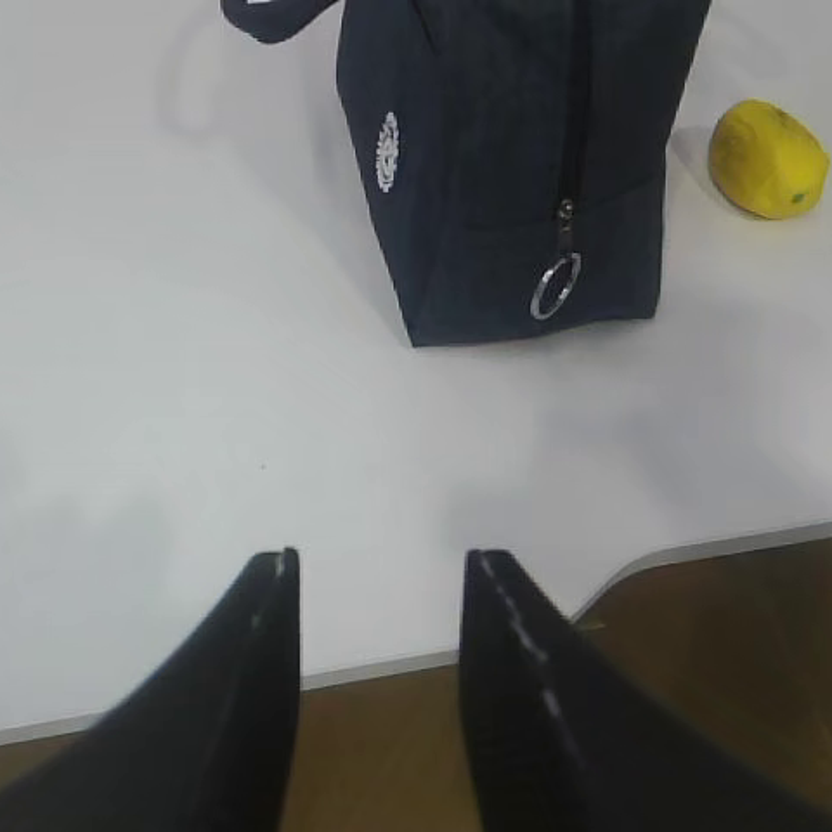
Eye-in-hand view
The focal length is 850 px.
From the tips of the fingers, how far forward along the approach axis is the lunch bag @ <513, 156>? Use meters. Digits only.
0.220
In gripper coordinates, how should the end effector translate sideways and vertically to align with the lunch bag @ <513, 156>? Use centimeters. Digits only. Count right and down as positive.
4.9, -4.3
